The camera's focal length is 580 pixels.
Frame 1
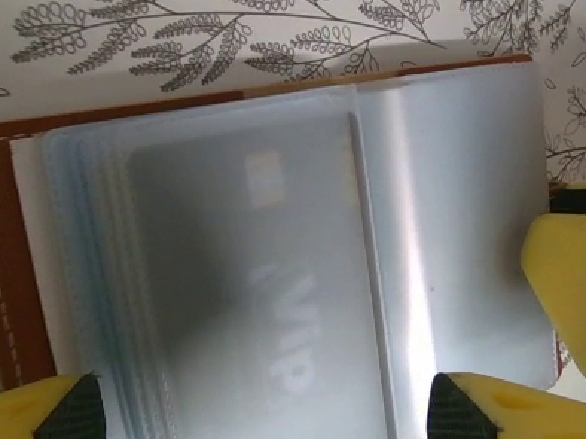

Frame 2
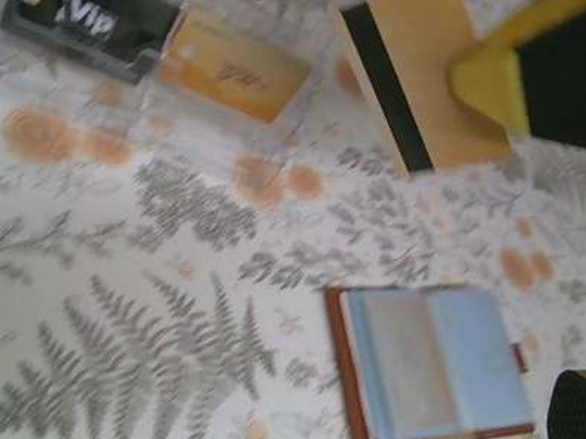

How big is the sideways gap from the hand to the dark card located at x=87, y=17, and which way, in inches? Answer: 3.9 in to the left
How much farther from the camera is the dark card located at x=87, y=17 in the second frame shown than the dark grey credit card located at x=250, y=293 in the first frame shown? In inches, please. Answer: 8.4 in
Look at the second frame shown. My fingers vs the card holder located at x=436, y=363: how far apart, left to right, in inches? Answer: 4.7 in to the right
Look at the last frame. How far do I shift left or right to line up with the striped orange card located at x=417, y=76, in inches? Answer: 2.6 in to the right
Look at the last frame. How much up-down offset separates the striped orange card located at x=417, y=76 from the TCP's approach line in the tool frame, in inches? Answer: 0.3 in up
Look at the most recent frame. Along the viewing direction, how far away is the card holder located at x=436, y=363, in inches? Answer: 15.3 in
